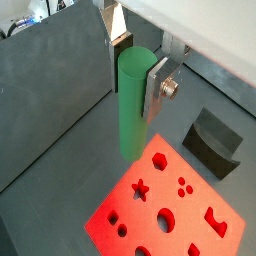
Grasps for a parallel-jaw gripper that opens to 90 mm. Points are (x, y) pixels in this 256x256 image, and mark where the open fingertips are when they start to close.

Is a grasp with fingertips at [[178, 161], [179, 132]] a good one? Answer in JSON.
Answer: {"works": false, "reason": "misses"}

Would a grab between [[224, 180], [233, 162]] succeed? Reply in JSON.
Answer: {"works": false, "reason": "off_balance"}

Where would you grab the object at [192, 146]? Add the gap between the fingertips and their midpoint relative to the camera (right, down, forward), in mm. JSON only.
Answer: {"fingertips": [[221, 151], [226, 181]], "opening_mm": 60, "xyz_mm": [238, 66, 372]}

